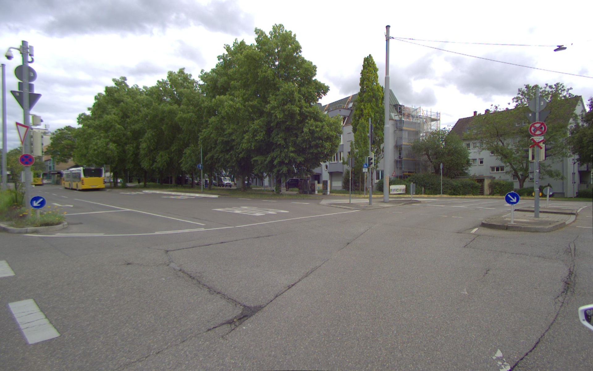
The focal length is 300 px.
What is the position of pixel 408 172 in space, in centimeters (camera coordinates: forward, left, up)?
(4259, -1541, 210)

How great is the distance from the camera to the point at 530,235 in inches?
344

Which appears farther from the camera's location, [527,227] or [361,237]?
[527,227]

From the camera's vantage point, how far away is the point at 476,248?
7.01 metres

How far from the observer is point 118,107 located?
42.4 meters

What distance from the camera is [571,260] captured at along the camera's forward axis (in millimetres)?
5927

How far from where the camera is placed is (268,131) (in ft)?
99.6

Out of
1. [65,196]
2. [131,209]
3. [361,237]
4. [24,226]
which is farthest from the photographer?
[65,196]

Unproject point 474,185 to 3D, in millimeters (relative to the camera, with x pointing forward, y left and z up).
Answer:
(37830, -21850, 292)

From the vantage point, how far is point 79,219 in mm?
11725

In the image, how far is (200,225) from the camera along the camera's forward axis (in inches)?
398

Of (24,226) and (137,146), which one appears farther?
(137,146)

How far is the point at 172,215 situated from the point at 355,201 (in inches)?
475

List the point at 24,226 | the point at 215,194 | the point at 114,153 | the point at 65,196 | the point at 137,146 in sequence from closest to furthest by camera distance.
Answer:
the point at 24,226 < the point at 215,194 < the point at 65,196 < the point at 114,153 < the point at 137,146

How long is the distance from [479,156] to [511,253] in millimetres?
53230

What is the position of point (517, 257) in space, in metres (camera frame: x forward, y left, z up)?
(6.16, -4.44, -1.36)

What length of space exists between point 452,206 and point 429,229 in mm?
8549

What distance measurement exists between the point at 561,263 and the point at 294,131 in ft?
68.3

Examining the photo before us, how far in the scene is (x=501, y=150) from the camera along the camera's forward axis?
43.1m

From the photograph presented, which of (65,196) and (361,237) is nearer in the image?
(361,237)

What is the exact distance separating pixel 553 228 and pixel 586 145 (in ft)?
98.6

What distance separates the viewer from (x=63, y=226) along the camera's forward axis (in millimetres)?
9975

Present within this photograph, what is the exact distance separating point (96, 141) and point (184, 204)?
2830 centimetres
